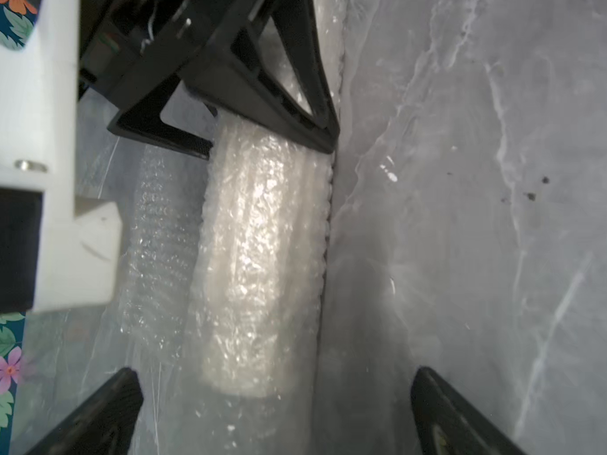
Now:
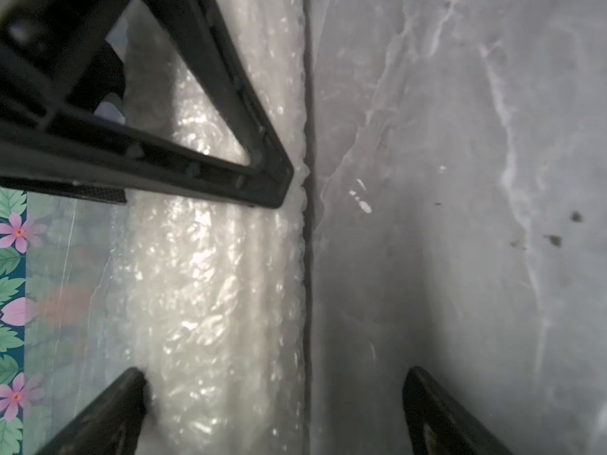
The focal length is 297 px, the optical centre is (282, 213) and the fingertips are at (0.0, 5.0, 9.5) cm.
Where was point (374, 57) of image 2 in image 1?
[405, 66]
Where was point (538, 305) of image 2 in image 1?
[518, 241]
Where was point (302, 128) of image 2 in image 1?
[347, 114]
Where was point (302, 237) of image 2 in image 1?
[329, 201]
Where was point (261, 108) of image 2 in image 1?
[327, 87]
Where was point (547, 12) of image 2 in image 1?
[532, 44]
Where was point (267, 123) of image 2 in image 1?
[329, 97]
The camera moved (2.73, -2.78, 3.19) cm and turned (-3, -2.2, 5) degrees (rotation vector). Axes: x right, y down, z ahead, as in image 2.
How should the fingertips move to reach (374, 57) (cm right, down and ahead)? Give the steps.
In image 1: (405, 66)
Lens distortion: small
Corrected for the turn = (405, 66) rotated by (3, 2.2, -5) degrees = (408, 32)
Shift in x = 408 - 374 = 34 px
Pixels from centre = 408 - 282 = 126 px
Depth = (focal length * move right - pixels from centre * move ahead) / shift = (297 * 2.73 - 126 * 3.19) / 34 = (810.81 - 401.94) / 34 = 408.87 / 34 = 12.0 cm
Right of the camera ~ 3.7 cm
Down from the camera ~ -5.9 cm
From the fingertips = (right, down, depth) - fingertips = (3.7, -5.9, 12.0) - (0.0, 5.0, 9.5) = (3.7, -10.9, 2.5) cm
Between the fingers? no
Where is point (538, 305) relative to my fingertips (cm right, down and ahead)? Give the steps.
In image 1: (518, 241)
Lens distortion: small
Corrected for the turn = (518, 241) rotated by (3, 2.2, -5) degrees = (538, 204)
Shift in y = 204 - 305 = -101 px
Pixels from centre = 204 - 213 = -9 px
Depth = (focal length * move down - pixels from centre * move ahead) / shift = (297 * (-2.78) - (-9) * 3.19) / (-101) = (-825.66 - (-28.71)) / (-101) = -796.95 / (-101) = 7.9 cm
Right of the camera = (x - centre x) * depth / focal length = (538 - 282) * 7.9 / 297 = 6.8 cm
Down from the camera = (y - centre y) * depth / focal length = (305 - 213) * 7.9 / 297 = 2.4 cm
From the fingertips = (right, down, depth) - fingertips = (6.8, 2.4, 7.9) - (0.0, 5.0, 9.5) = (6.8, -2.6, -1.6) cm
Between the fingers? no
